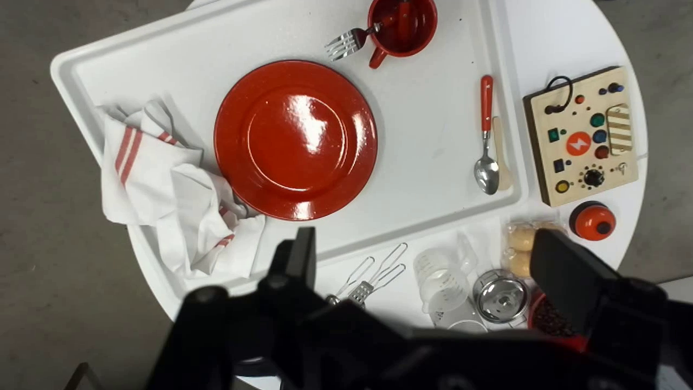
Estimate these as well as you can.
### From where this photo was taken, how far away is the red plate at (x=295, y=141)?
about 639 millimetres

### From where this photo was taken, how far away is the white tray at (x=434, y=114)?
about 636 millimetres

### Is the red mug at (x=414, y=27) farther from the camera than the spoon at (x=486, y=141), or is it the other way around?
the spoon

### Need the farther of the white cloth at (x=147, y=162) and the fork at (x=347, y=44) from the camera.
the white cloth

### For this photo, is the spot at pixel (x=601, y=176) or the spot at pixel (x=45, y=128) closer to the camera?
the spot at pixel (x=601, y=176)

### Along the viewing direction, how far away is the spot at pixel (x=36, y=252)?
about 1485 millimetres

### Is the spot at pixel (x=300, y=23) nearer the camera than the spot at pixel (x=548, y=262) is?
nope

